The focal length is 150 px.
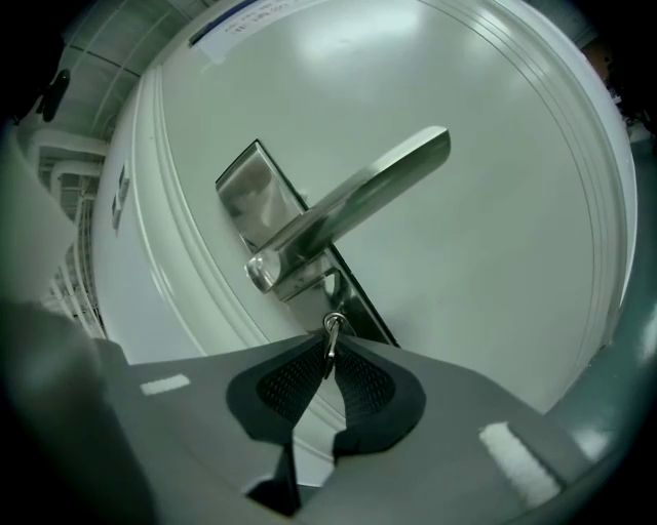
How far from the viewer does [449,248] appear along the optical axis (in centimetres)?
11.4

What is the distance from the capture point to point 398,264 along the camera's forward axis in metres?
0.12

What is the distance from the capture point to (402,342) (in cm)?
13.8

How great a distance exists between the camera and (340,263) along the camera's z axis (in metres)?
0.13

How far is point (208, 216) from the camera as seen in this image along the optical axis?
0.14 meters

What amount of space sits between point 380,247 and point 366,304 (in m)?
0.05

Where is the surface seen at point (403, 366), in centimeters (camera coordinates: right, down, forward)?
(3.5, 5.0, 6.1)

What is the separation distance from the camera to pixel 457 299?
0.12 meters

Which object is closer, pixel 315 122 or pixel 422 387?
pixel 422 387

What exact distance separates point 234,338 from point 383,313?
0.17 meters

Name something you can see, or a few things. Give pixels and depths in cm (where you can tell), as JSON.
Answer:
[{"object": "key", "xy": [331, 331]}, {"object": "lock plate", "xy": [241, 195], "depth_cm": 12.5}, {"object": "handle", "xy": [359, 205]}]

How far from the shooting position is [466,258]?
4.41 inches

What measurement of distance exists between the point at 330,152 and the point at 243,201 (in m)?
0.09

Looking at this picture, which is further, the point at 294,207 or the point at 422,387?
the point at 294,207

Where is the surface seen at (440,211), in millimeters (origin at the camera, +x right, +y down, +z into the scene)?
(91, -40, 109)

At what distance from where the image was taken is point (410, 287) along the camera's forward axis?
12.7 centimetres

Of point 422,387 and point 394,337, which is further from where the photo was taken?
point 394,337

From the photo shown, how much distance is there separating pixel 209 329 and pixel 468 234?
11.72 inches
